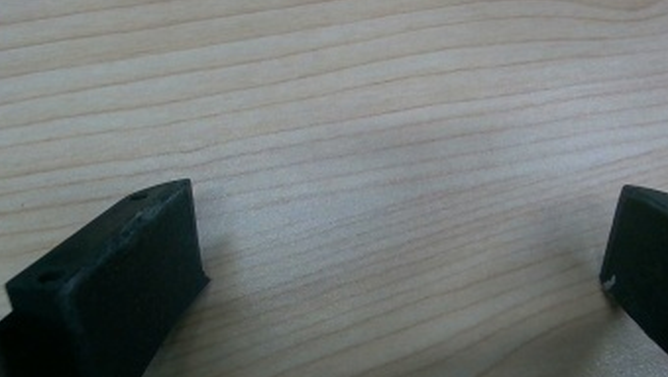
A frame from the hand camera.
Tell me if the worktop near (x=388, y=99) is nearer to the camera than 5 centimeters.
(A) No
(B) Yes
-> (A)
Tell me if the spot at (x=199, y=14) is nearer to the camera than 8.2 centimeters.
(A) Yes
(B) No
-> (B)
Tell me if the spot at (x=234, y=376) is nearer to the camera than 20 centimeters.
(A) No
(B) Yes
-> (B)
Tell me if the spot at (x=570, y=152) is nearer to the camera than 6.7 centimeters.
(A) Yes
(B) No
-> (B)
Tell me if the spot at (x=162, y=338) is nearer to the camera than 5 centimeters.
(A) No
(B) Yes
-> (A)
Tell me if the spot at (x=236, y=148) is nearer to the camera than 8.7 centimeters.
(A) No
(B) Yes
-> (A)
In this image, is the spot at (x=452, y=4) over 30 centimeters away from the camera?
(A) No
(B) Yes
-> (A)
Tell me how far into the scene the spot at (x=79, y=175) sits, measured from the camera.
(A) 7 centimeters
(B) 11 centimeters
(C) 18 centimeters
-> (B)
